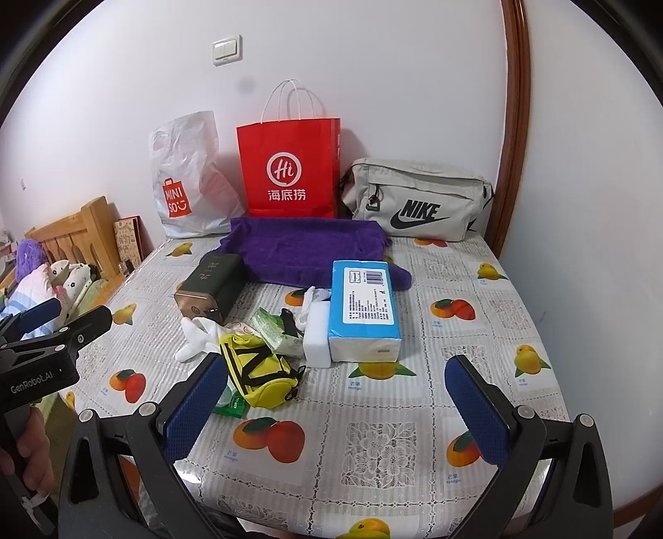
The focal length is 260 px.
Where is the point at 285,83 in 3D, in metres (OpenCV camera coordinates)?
(-0.136, -0.522, 0.514)

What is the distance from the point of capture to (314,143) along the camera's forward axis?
0.506 metres

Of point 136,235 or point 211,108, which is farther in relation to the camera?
point 136,235

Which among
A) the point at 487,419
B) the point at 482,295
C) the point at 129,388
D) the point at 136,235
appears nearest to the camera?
the point at 487,419

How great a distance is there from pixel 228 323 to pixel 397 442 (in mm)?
296

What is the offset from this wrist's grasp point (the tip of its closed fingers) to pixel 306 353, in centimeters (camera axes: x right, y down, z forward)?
(-3.8, 5.1, 17.4)

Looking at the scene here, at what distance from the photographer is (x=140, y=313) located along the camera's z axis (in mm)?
388

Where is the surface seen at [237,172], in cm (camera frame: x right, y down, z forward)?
(-29.8, -32.6, 67.1)

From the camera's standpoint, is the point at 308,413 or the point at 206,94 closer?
the point at 308,413

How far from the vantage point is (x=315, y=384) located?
301 millimetres

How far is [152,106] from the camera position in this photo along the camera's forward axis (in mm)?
516

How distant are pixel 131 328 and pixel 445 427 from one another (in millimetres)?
528

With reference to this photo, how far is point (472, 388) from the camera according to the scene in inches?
3.14

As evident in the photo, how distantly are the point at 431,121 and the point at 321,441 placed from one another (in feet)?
2.411

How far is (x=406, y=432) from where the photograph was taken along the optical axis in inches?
9.65

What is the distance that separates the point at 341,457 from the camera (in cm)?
22.5

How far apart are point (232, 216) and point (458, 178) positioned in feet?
1.895

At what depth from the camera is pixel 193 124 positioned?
42.8 cm

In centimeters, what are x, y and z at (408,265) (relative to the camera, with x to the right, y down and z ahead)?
(14.7, -3.4, 51.2)

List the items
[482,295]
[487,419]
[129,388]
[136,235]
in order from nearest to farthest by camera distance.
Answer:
[487,419] < [129,388] < [482,295] < [136,235]

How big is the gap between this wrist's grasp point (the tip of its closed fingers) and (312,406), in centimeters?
18.9

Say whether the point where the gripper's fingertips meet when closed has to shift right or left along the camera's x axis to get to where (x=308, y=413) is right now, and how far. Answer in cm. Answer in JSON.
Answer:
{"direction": "left", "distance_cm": 3.4}

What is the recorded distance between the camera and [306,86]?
0.520 m

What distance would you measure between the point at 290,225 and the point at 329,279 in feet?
0.768

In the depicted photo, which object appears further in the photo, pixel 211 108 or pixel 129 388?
pixel 211 108

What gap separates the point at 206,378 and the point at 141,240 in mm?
1054

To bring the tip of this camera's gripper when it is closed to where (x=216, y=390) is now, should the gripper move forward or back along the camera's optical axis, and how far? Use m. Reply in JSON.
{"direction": "back", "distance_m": 0.038}
